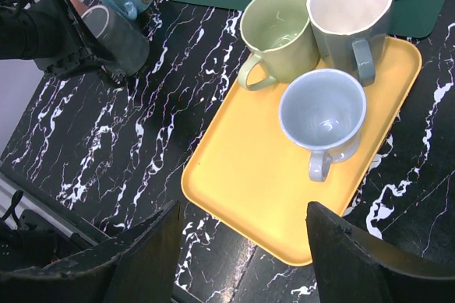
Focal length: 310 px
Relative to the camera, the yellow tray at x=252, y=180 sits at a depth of 409 mm.
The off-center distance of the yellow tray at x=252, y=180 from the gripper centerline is 8 mm to the right.
